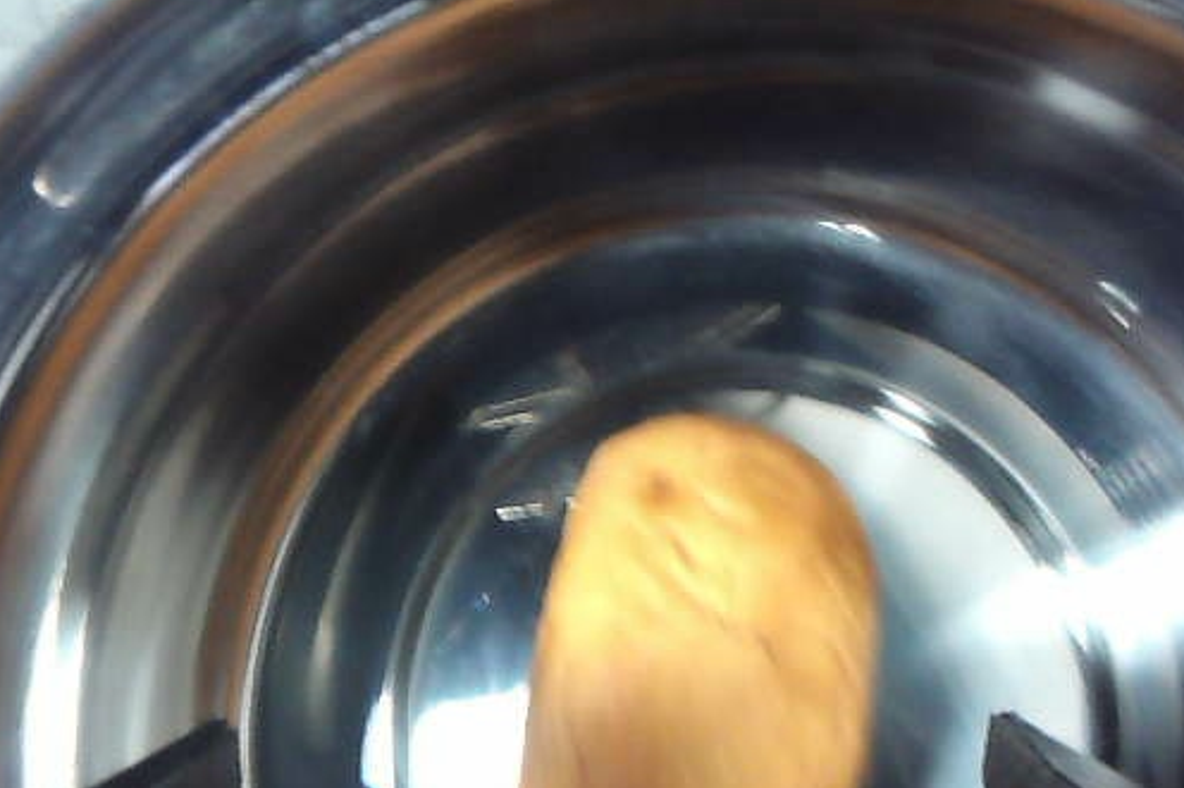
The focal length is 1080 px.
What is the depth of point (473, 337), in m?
0.196
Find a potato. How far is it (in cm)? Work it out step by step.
Pixel: (698, 722)
Edge pixels: (529, 707), (867, 759)
Size in the image = √((867 - 529)² + (759 - 707)²) = 342 px
True size ≈ 4.8 cm
Depth = focal length · true size / size in the image = 1080 · 4.8 / 342 = 15.2 cm
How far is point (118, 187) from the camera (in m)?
0.141
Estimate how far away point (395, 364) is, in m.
0.191
